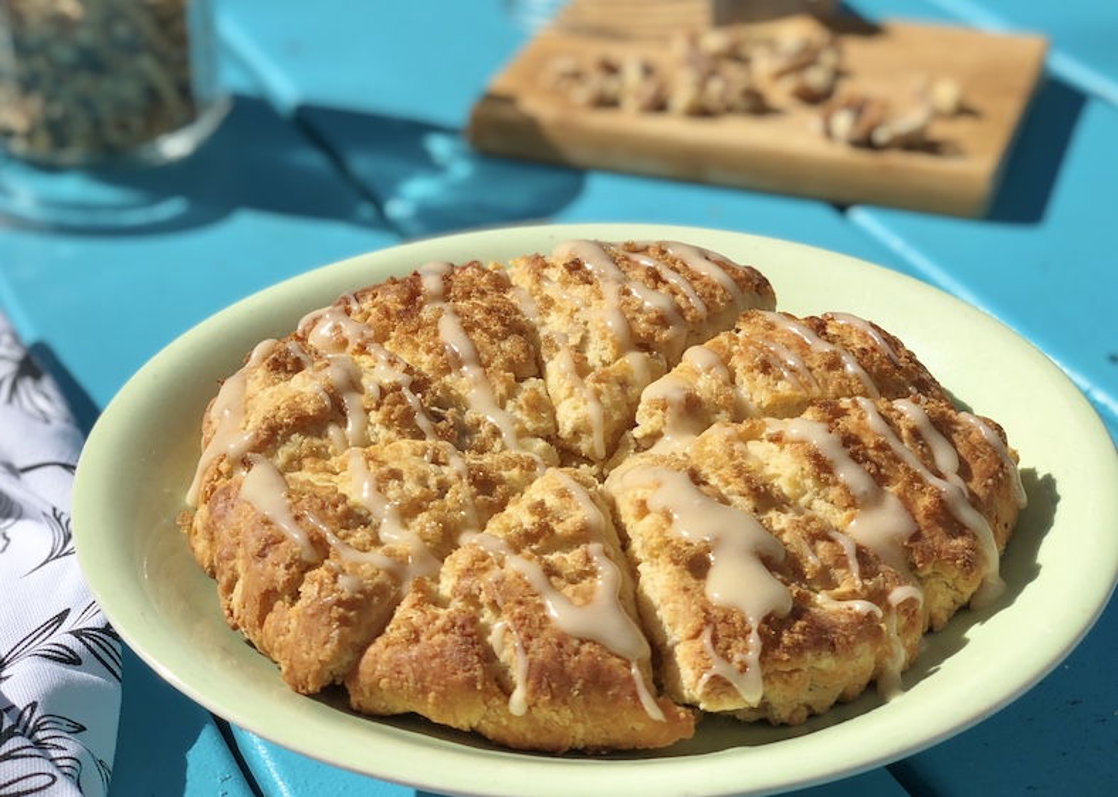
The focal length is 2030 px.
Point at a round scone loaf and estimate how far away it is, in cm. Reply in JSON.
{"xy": [590, 497], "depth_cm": 52.3}
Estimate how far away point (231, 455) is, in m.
0.533
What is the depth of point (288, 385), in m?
0.549
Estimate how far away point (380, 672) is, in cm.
49.3
